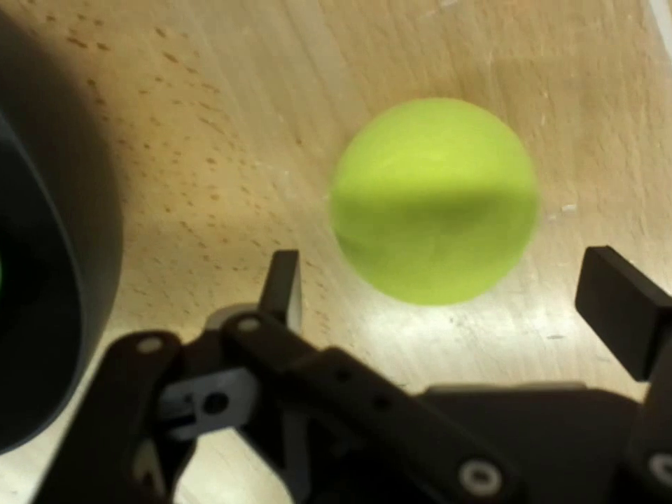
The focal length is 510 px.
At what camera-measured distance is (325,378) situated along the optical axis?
0.09 metres

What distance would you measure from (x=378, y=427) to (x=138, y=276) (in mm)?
164

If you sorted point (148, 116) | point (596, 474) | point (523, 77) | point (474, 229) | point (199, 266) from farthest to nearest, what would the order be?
point (199, 266)
point (148, 116)
point (523, 77)
point (474, 229)
point (596, 474)

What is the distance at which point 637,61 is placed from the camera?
0.503 ft

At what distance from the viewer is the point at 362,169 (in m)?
0.14

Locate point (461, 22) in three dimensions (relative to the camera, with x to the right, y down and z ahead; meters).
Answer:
(0.038, -0.070, 0.155)

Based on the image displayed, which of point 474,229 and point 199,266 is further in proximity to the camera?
point 199,266

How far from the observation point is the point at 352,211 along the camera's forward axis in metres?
0.14

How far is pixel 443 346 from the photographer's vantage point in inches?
8.36

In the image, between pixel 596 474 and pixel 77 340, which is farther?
pixel 77 340

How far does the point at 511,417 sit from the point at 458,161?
6.7 centimetres

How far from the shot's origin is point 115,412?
0.09 metres

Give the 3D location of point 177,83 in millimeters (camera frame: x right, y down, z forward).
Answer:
(-53, -56, 175)

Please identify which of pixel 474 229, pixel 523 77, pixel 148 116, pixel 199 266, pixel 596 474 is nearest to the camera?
pixel 596 474

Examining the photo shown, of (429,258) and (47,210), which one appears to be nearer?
(429,258)

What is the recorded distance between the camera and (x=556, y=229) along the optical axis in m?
0.18

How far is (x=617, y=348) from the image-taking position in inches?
5.33

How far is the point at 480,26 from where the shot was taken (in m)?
0.15

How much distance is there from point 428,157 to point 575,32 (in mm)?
68

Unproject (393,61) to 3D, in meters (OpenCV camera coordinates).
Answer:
(0.018, -0.060, 0.163)

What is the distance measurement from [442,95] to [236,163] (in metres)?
0.07

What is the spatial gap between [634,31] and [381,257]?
0.10m

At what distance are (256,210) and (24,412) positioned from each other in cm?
9.8
